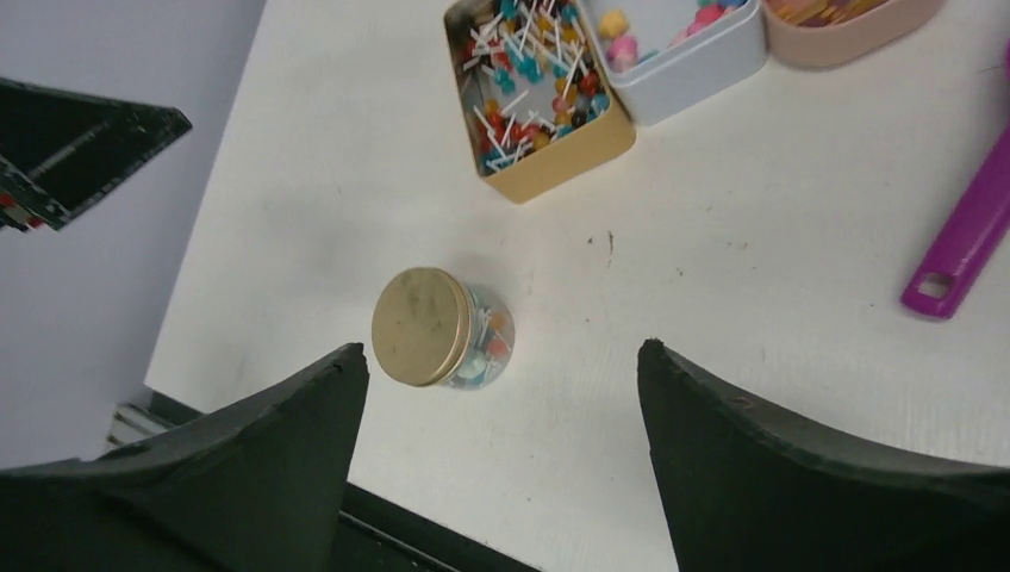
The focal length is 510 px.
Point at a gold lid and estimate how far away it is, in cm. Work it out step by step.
Position in the image: (422, 312)
Endpoints: (421, 268), (421, 385)
Span in the image = 385 − 268 = 117 px
Real span ≈ 8.4 cm
Distance = focal length × real span ÷ span in the image = 510 × 8.4 ÷ 117 = 36.6 cm
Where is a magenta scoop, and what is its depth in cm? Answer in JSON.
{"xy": [973, 231], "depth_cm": 24.6}
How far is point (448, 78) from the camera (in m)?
0.506
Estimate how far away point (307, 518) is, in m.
0.104
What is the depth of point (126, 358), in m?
0.680
